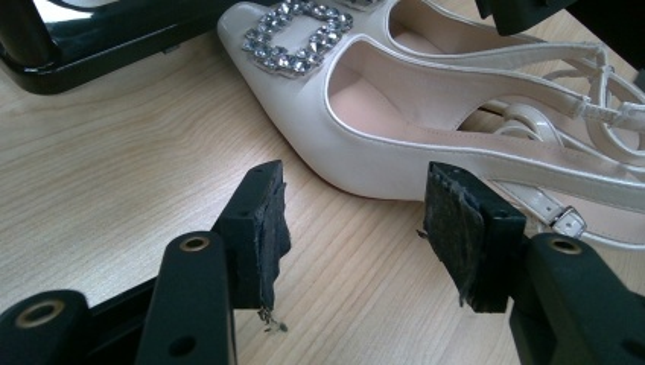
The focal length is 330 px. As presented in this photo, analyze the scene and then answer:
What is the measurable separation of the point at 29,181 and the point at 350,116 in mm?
157

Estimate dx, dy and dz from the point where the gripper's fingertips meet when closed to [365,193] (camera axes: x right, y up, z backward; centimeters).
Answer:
(1.2, -0.4, -5.7)

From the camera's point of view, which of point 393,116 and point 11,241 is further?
point 393,116

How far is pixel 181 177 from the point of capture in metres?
0.156

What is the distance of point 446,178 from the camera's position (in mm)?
93

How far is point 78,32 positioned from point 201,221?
10.8 centimetres

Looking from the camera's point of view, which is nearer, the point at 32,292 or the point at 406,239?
the point at 32,292

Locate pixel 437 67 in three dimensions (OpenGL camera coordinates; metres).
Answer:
(0.063, 0.063, -0.180)

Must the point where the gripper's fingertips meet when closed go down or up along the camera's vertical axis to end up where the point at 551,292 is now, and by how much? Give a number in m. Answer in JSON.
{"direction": "down", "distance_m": 0.018}

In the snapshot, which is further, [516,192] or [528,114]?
[528,114]

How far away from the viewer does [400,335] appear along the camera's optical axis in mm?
157

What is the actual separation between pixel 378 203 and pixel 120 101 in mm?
143

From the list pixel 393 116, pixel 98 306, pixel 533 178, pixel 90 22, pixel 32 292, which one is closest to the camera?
pixel 98 306

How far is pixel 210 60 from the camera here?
0.192 meters

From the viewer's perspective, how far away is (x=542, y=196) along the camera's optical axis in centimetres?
14.0

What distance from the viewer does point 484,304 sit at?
0.080 meters

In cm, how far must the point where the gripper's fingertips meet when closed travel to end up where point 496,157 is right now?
6.9

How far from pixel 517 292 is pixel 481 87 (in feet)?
0.464

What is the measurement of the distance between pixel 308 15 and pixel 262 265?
0.144 m

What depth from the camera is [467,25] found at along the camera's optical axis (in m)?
0.223

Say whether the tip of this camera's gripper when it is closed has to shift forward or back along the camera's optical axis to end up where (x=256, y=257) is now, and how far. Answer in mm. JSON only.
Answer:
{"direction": "back", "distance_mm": 35}

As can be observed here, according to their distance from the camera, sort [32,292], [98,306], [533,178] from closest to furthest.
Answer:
[98,306] < [32,292] < [533,178]

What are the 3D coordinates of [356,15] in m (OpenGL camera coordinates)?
(0.020, 0.098, -0.193)

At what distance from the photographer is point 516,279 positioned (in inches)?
2.97

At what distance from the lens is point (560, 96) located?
0.548ft

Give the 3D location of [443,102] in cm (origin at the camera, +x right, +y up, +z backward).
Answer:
(7.1, 4.7, -19.5)

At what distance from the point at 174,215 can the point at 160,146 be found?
1.42 inches
